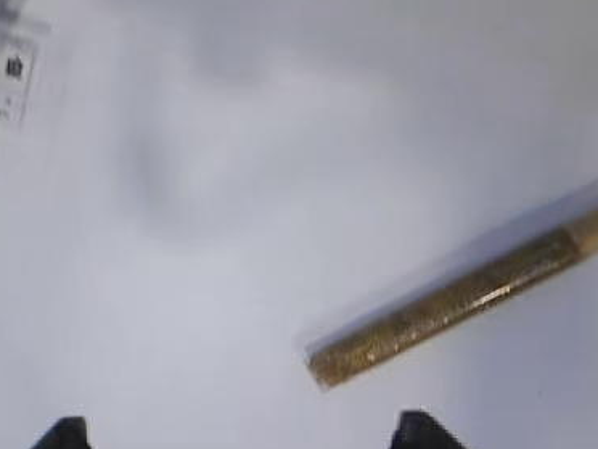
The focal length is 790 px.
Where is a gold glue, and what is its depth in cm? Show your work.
Location: (489, 282)
Opposite edges: (481, 267), (499, 303)
Size in pixels = √((499 − 481)² + (303 − 267)²) = 40 px
Physical size ≈ 1.3 cm
Distance = focal length × physical size ÷ size in pixels = 790 × 1.3 ÷ 40 = 25.7 cm
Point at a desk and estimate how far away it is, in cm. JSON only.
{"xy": [254, 92], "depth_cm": 26.2}
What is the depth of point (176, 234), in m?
0.275
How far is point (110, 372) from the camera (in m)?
0.289
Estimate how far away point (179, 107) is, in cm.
26.4
